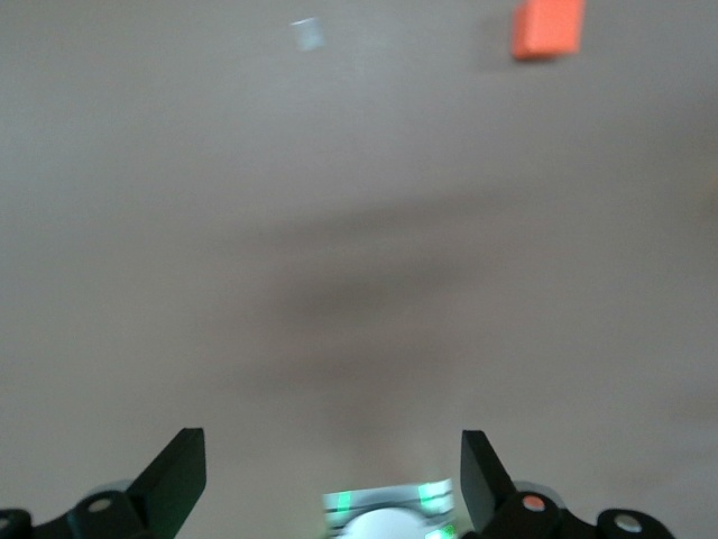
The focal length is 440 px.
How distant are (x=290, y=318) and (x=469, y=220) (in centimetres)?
26.5

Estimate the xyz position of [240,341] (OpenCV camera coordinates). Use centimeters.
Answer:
(-16.6, 9.2, 59.2)

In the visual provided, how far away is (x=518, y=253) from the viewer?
0.556 metres

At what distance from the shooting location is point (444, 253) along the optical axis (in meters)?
0.554

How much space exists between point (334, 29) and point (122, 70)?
237mm

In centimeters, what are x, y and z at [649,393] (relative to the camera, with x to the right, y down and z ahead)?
(42.5, 17.7, 63.9)

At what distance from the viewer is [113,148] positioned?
0.501m

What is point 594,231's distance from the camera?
0.548 meters

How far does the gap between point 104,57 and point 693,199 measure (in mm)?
709

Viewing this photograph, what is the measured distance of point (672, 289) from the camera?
22.74 inches

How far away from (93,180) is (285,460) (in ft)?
1.550

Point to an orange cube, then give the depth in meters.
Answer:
(546, 29), 0.424 meters

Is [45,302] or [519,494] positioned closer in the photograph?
[519,494]

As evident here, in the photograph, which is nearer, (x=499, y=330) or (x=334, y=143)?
(x=334, y=143)

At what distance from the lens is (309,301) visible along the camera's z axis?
573 mm

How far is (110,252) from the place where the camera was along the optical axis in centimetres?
54.5

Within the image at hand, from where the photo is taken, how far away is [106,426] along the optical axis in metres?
0.640
